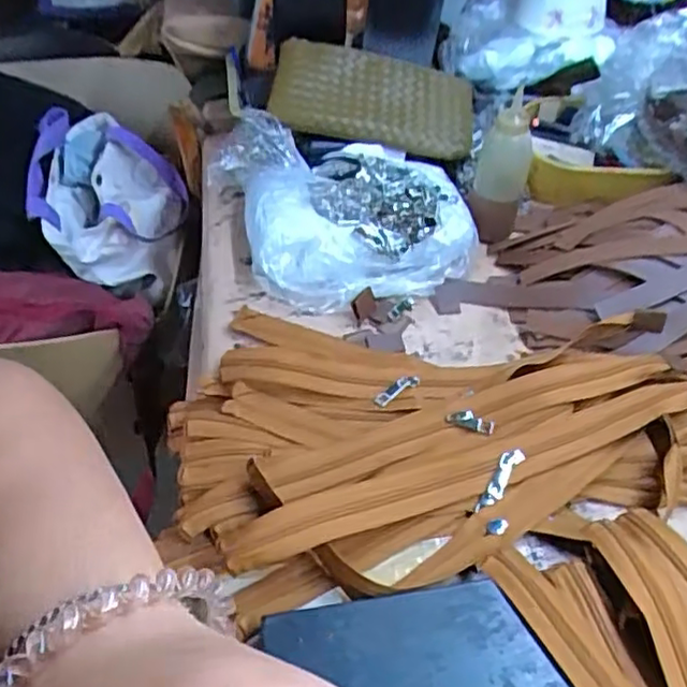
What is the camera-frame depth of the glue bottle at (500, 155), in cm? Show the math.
Opposite edges: (522, 86), (485, 243)
Physical span parallel to the image plane ~ 15.1 cm
Apparent span = sqrt((522 - 485)**2 + (243 - 86)**2) = 161 px
Focal length ~ 690 px
Depth = focal length * physical span / apparent span = 690 * 15.1 / 161 = 64.7 cm
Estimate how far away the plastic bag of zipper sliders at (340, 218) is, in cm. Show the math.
Opposite edges: (209, 168), (475, 253)
Physical span parallel to the image plane ~ 26.0 cm
Apparent span = sqrt((475 - 209)**2 + (253 - 168)**2) = 279 px
Depth = focal length * physical span / apparent span = 690 * 26.0 / 279 = 64.3 cm
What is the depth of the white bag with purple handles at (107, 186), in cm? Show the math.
Opposite edges: (106, 113), (107, 287)
Physical span parallel to the image plane ~ 21.4 cm
Apparent span = sqrt((107 - 106)**2 + (287 - 113)**2) = 174 px
Depth = focal length * physical span / apparent span = 690 * 21.4 / 174 = 84.9 cm
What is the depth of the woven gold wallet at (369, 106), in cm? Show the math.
Opposite edges: (274, 79), (472, 120)
Physical span parallel to the image plane ~ 20.7 cm
Apparent span = sqrt((472 - 274)**2 + (120 - 79)**2) = 202 px
Depth = focal length * physical span / apparent span = 690 * 20.7 / 202 = 70.7 cm
